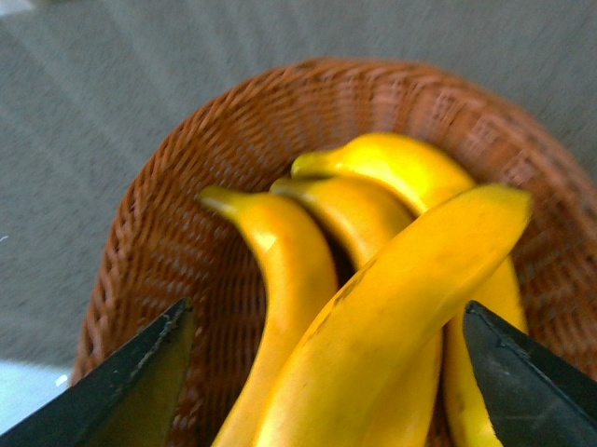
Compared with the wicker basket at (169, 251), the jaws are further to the right in the image.
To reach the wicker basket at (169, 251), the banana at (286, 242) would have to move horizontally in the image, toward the left.
